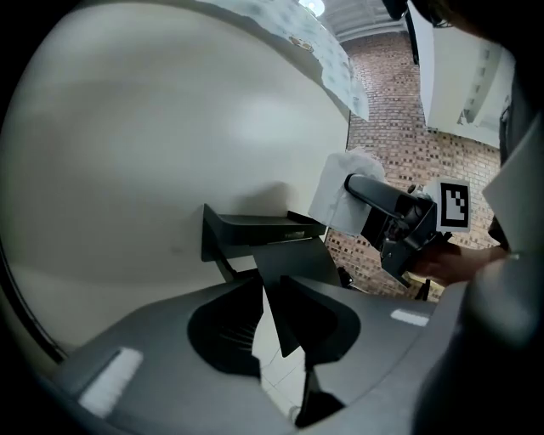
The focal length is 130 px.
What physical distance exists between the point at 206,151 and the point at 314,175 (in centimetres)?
25.2

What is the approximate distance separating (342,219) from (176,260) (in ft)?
0.836

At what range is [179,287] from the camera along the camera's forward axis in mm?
179

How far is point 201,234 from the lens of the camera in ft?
0.612

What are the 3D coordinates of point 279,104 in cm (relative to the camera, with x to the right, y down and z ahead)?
(1.3, -21.7, 20.3)

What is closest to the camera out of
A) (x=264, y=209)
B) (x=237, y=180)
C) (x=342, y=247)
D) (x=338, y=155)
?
(x=338, y=155)

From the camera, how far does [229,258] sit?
0.227m

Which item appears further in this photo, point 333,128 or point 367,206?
point 333,128

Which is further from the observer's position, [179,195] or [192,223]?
[192,223]

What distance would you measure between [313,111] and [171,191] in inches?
13.65

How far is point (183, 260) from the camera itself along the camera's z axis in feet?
0.577

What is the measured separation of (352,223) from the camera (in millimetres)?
161

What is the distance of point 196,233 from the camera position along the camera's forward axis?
0.181 meters

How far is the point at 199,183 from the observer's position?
16.7 cm

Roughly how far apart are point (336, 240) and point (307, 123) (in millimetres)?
1975

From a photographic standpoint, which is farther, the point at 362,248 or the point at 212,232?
the point at 362,248

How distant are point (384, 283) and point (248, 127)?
2164 mm

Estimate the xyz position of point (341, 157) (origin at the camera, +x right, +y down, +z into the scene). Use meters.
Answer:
(0.091, -0.077, 0.148)

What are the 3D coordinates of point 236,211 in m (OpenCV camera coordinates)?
(-0.061, -0.007, 0.214)

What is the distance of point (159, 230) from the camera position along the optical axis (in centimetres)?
14.6

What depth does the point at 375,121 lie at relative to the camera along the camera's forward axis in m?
1.503

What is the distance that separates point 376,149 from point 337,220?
2288mm

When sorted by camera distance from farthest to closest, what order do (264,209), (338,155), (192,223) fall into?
(264,209) → (192,223) → (338,155)
